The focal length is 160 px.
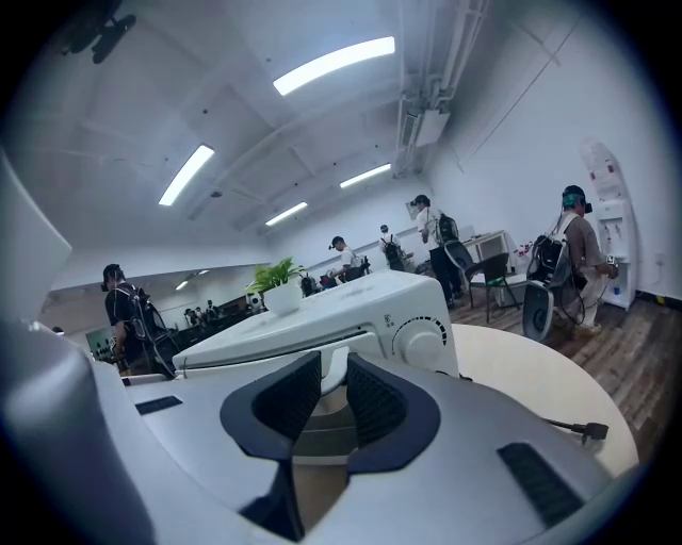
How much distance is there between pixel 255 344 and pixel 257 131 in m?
3.036

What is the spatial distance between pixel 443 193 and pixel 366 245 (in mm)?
2458

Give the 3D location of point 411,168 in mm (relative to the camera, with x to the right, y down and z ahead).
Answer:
(2079, -2950, 3817)

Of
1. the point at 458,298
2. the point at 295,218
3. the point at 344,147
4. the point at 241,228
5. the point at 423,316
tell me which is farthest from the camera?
the point at 295,218

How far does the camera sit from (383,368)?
0.078 m

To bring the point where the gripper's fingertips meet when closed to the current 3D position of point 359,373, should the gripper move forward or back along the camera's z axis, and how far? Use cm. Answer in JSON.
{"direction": "back", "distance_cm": 2.0}

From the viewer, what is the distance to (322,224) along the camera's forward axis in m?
4.601

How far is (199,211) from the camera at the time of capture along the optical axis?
9.195 feet

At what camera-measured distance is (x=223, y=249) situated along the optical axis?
351.1cm

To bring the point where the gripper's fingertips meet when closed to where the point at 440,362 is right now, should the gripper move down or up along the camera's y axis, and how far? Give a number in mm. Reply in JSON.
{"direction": "down", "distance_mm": 33}

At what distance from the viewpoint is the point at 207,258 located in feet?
9.980

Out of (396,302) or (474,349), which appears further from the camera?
(474,349)

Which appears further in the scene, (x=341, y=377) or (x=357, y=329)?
(x=357, y=329)

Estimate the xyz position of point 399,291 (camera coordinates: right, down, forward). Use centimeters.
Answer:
(5.4, 1.5, 13.6)

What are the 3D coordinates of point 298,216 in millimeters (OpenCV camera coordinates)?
(-1175, -1744, 4684)

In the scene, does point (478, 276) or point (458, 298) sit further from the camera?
point (458, 298)

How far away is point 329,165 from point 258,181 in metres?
1.604

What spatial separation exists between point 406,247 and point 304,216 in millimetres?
3114

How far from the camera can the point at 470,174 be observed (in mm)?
2177

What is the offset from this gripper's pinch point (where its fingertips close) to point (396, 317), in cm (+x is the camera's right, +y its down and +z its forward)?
(5.9, -1.4, 2.8)

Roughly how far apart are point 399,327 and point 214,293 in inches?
221.37

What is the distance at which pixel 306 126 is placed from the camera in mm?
2040

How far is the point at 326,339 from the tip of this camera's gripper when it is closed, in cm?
4.1

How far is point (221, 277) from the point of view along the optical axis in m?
4.364

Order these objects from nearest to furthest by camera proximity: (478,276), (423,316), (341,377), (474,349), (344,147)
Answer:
(341,377)
(423,316)
(474,349)
(478,276)
(344,147)

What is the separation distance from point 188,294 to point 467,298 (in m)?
6.952

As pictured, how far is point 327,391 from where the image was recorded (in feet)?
0.317
